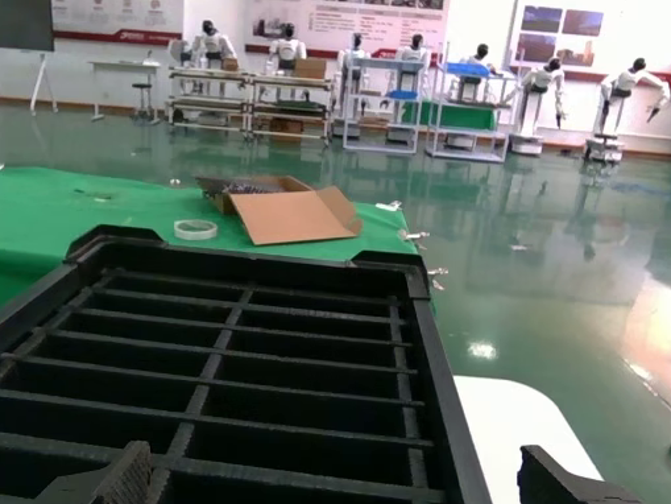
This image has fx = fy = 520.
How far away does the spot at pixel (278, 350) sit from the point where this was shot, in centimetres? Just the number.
42.1
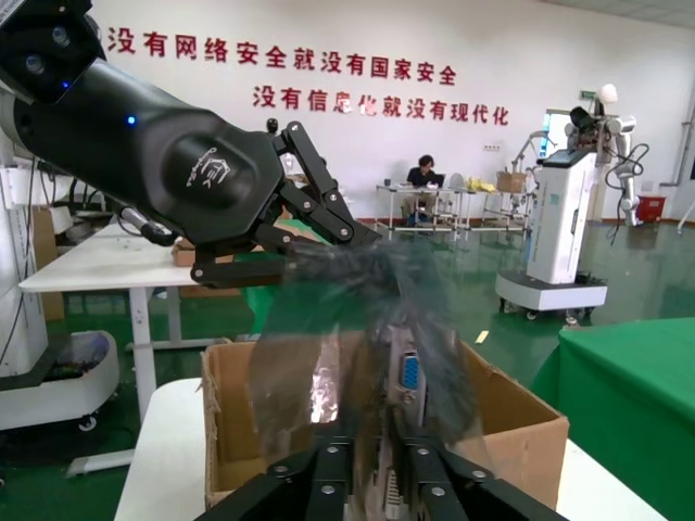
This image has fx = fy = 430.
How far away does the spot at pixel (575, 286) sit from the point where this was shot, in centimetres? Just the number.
297.2
